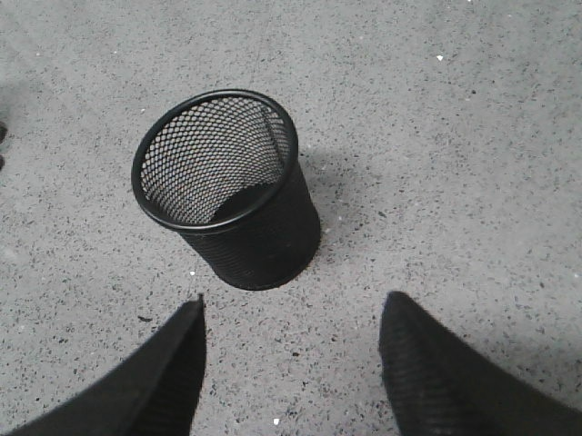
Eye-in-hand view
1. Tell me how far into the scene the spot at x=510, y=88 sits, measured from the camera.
324 mm
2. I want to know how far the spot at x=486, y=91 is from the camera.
327 mm
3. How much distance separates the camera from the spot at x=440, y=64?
350 mm
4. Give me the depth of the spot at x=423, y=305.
261 mm
